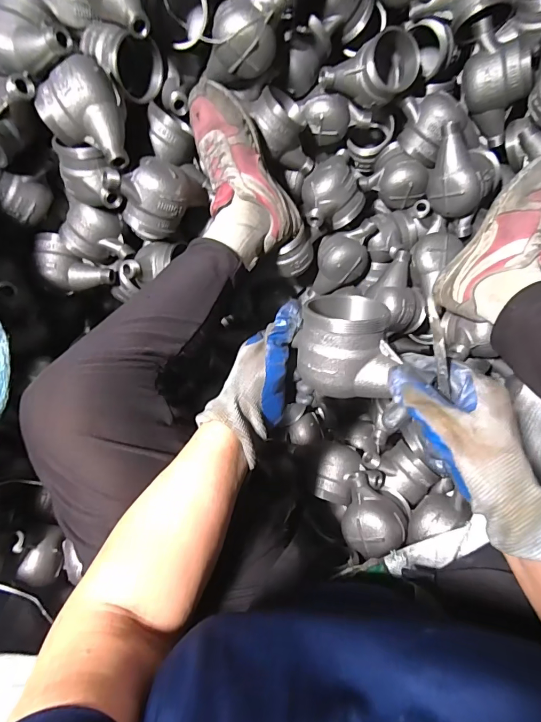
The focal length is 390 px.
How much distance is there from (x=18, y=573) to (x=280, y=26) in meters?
0.780

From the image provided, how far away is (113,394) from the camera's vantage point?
337 mm

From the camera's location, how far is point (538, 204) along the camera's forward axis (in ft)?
1.583

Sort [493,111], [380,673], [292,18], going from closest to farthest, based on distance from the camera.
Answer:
[380,673] → [292,18] → [493,111]

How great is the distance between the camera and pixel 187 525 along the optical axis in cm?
30.5

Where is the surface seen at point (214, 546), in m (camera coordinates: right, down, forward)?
(-0.046, 0.152, 0.320)

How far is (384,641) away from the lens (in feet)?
0.750

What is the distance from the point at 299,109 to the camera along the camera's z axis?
59.0cm

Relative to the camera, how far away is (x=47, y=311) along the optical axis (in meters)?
0.629

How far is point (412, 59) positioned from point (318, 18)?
143mm

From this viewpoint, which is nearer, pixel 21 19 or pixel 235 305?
pixel 21 19

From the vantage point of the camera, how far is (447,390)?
1.021 feet

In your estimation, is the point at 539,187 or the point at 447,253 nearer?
the point at 539,187

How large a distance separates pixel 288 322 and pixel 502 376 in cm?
41.8

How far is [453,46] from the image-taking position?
568 mm

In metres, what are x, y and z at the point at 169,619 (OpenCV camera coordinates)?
(-0.074, 0.189, 0.285)

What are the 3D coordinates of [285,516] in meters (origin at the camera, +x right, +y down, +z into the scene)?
(0.022, 0.222, 0.557)

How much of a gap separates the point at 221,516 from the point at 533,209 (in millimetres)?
515

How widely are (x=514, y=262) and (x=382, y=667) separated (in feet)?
1.545

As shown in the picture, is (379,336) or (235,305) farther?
(235,305)

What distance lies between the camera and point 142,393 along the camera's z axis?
13.82 inches

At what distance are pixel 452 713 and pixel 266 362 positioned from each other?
25.9 centimetres

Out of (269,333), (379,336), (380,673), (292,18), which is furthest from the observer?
(292,18)
